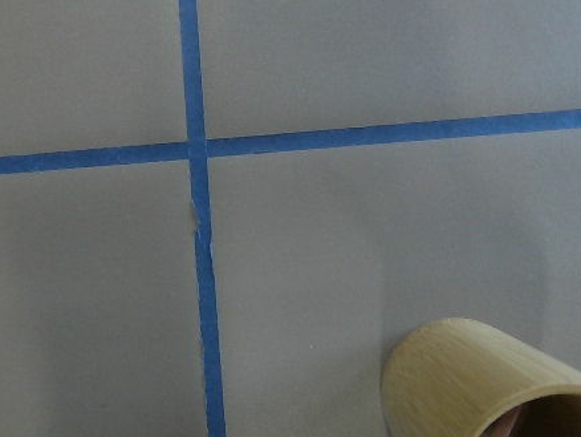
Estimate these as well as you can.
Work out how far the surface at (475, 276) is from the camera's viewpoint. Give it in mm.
About 344 millimeters.
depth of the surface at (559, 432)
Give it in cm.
About 30.3 centimeters.
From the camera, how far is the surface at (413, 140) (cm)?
About 34.2 centimeters.
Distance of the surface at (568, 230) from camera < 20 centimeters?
No.
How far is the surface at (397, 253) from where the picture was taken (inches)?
About 13.5 inches.
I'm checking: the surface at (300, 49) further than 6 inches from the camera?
Yes.
